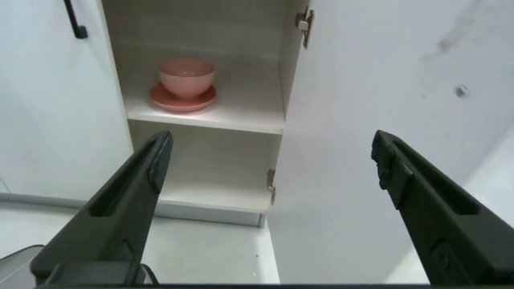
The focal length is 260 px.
The picture puts the bowl at (x=189, y=85) at a depth of sixty-three centimetres.
The picture puts the red plate at (x=166, y=100) at a depth of sixty-four centimetres.
The picture puts the black door handle at (x=79, y=29) at a depth of forty-five centimetres.
The bowl at (x=189, y=85) has a width of thirteen centimetres.
